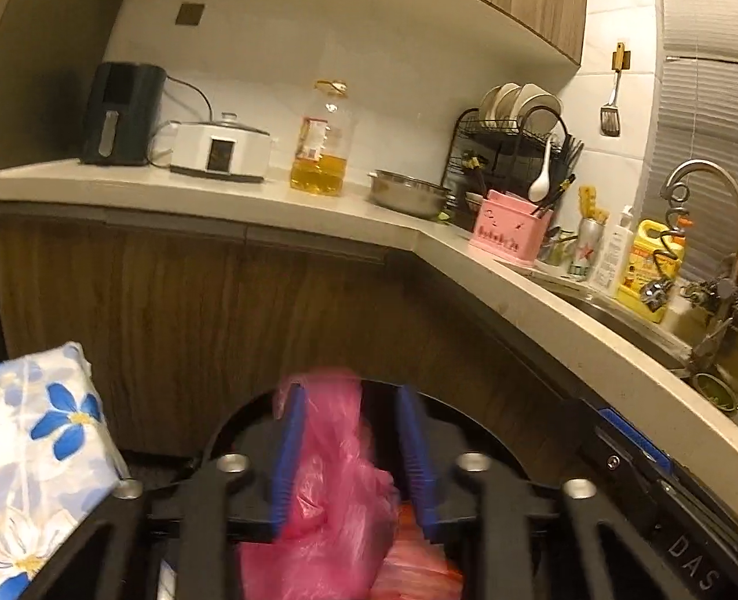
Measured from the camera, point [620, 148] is 78.9 centimeters away.
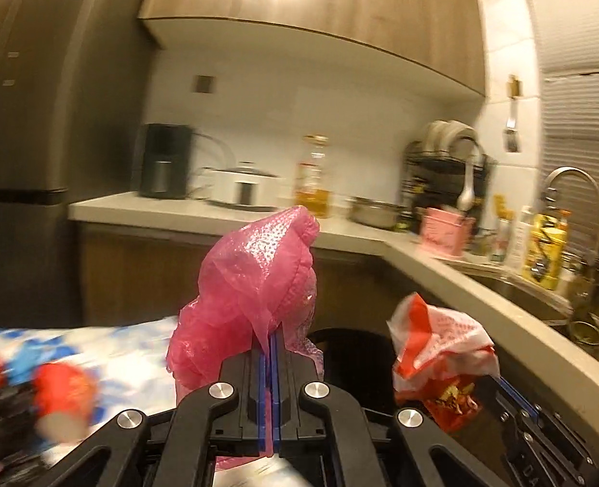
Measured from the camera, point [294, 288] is 10.9 centimeters away.
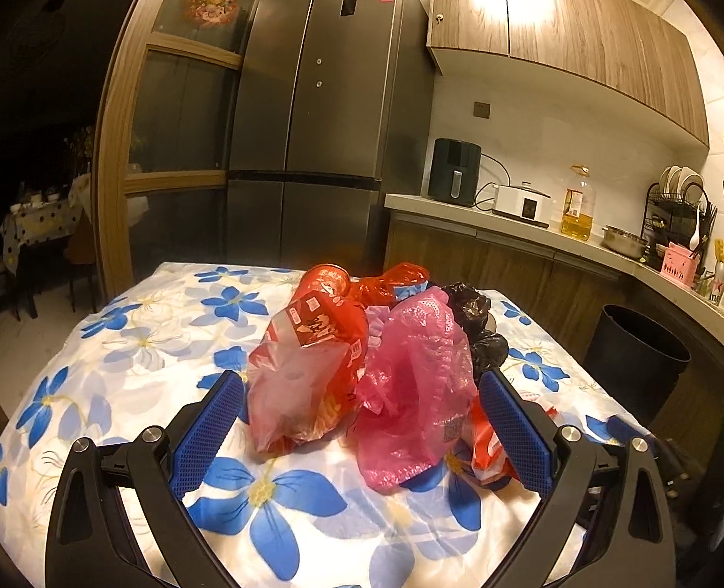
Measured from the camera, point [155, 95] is 69.8 centimeters away.
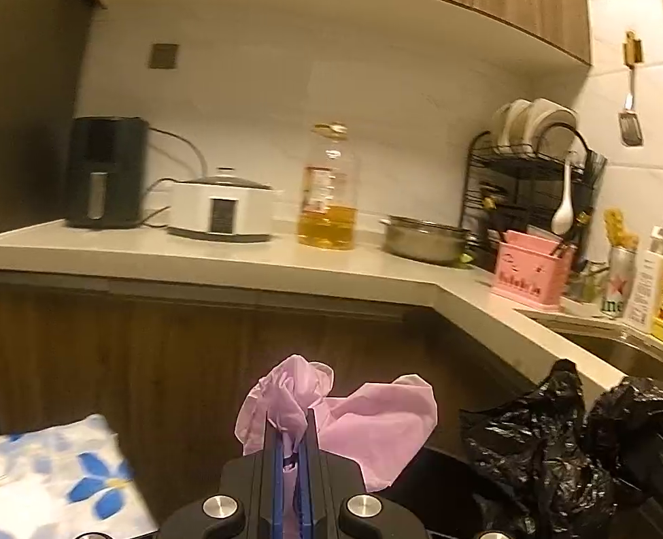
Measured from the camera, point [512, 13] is 95.8 centimeters away.
